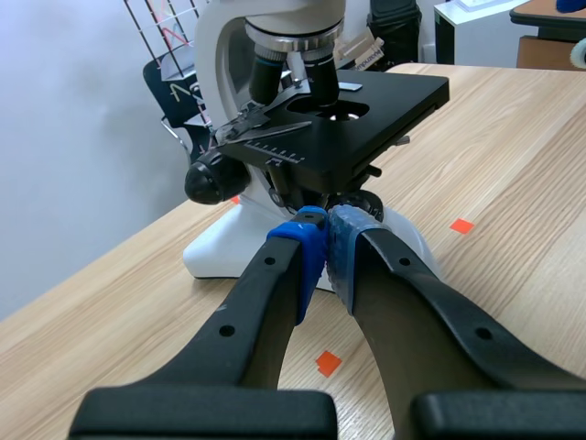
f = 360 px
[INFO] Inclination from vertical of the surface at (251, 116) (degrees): 83 deg
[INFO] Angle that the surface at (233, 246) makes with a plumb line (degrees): 61 deg
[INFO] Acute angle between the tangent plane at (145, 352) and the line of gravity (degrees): 90 deg
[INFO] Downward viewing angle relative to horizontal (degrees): 38 deg
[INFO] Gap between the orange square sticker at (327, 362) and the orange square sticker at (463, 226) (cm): 19.5 cm
